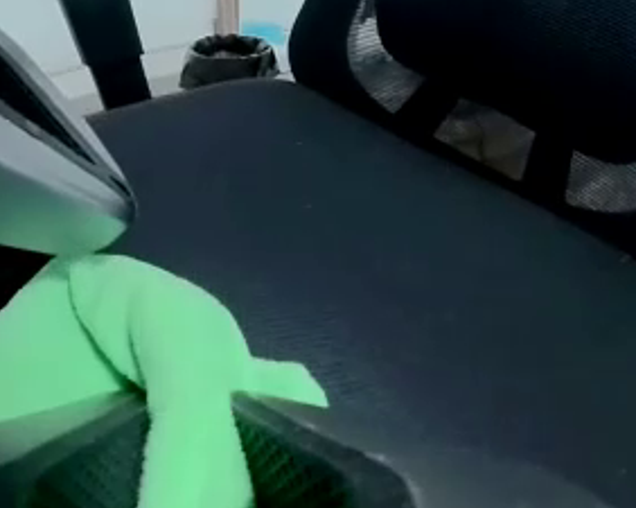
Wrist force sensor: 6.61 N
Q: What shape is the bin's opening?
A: Round, seen as an oval
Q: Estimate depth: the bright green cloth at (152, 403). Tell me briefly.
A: Depth: 91 millimeters.
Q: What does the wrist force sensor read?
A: The wrist force sensor reads 6.61 N.
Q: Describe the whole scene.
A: A dark office chair with a mesh back fills most of the view. Something soft, bright green and cloth-like is at the lower left, by the gripper. A bin with a dark liner stands on the floor behind the chair.
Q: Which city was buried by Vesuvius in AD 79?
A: Pompeii was buried when Vesuvius erupted in AD 79.
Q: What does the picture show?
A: It shows a close view of a dark office chair with a soft, bright green, cloth-like item near the gripper.
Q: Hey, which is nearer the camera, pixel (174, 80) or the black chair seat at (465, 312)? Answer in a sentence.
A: The black chair seat at (465, 312) sits closer.
